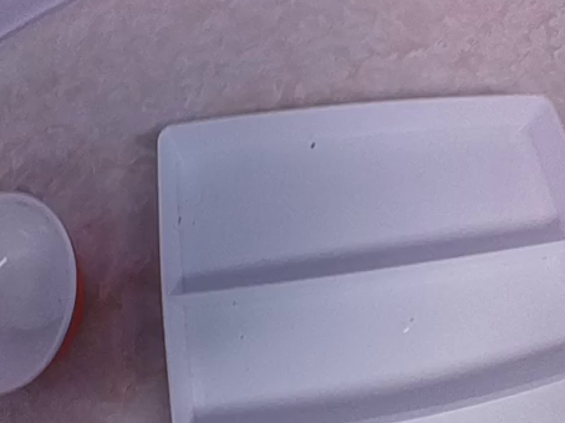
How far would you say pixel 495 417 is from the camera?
223 millimetres

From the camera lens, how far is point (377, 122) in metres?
0.29

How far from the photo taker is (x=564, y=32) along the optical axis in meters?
0.34

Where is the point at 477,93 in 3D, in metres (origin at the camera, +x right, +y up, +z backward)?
(0.149, 0.091, -0.308)

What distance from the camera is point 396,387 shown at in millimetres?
233

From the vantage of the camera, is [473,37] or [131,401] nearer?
[131,401]

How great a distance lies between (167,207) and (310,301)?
0.10m

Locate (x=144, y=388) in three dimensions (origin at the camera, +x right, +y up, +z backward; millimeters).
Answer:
(-81, -104, -236)

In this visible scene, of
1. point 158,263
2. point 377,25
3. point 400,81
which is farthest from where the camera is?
point 377,25

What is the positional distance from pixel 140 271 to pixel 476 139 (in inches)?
9.64

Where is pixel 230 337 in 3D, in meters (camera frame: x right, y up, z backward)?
(-0.030, -0.073, -0.246)

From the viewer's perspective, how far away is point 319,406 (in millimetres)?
230

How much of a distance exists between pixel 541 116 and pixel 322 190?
169 mm

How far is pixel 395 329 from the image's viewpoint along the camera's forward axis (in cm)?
24.5

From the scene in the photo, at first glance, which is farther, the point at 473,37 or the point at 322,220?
the point at 473,37

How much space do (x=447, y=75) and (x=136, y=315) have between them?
11.08 inches

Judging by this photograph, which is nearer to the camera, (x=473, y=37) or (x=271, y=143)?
(x=271, y=143)

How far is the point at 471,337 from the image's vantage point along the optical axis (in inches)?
9.51

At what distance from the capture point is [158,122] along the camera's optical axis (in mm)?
302

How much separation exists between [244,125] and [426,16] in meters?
0.20

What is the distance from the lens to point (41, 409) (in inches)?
9.05

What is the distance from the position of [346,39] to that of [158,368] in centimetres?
27.4

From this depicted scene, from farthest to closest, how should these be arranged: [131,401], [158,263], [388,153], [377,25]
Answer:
1. [377,25]
2. [388,153]
3. [158,263]
4. [131,401]
